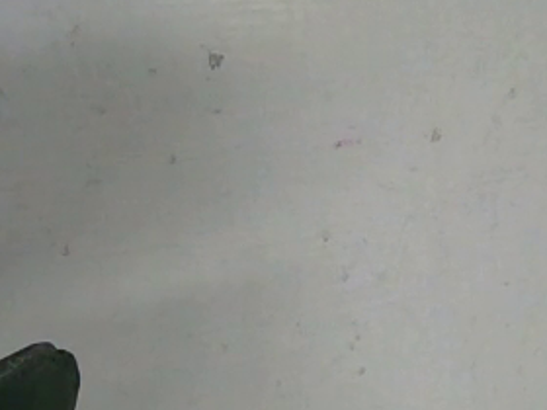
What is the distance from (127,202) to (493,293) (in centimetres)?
16.4

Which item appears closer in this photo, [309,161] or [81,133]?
[81,133]

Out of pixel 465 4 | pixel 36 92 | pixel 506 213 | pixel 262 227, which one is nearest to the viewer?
pixel 36 92

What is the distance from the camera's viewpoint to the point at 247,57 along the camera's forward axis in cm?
25.8

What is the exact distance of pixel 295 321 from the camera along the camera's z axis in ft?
0.924

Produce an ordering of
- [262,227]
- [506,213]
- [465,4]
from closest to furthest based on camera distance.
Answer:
[262,227]
[465,4]
[506,213]

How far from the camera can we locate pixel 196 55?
0.249m

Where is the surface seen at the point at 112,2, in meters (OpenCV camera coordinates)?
(-0.042, -0.053, 0.233)

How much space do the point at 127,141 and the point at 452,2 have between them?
0.132 meters

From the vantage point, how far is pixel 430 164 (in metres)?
0.306

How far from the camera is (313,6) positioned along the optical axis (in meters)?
0.269

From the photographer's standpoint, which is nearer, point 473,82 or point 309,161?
point 309,161

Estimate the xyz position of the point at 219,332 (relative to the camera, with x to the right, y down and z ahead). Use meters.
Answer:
(-0.016, 0.040, 0.265)

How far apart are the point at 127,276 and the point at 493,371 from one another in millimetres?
172

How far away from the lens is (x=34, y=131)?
0.740ft

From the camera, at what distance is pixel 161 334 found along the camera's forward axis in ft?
0.833

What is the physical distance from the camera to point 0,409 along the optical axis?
0.121 metres

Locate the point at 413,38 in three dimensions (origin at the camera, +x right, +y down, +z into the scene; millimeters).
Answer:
(49, -57, 294)

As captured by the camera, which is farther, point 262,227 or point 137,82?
point 262,227

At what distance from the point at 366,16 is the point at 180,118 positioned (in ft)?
0.248

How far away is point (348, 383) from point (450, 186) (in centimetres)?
8.3

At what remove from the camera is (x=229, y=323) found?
0.876 feet

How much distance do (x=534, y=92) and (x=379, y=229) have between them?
0.305ft
